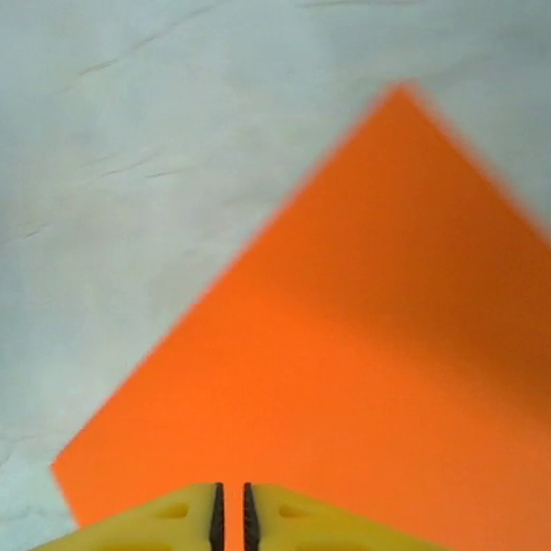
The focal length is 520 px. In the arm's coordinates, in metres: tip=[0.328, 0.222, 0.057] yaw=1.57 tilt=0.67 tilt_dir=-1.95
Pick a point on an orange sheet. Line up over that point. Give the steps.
Orange sheet: pixel (402, 360)
Spot straight below the gripper: (345, 417)
Gap right in the picture ≈ 0.013 m
Gap up in the picture ≈ 0.018 m
Picture right, in the arm's axes = (cos(yaw), sin(yaw)) = (cos(1.57), sin(1.57)) = (0.001, 1.000)
Picture up, in the arm's axes = (-sin(yaw), cos(yaw)) = (-1.000, 0.001)
Move = gap right × picture right + gap up × picture up = 0.013 × (0.001, 1.000) + 0.018 × (-1.000, 0.001) = (-0.018, 0.013) m
Goal = tip + move = (0.328, 0.222) + (-0.018, 0.013) = (0.310, 0.235) m
Distance to move = √((-0.018)² + 0.013²) = 0.022 m
Lined up before the move (within 0.02 m)? 0.022 ≥ 0.02, so no
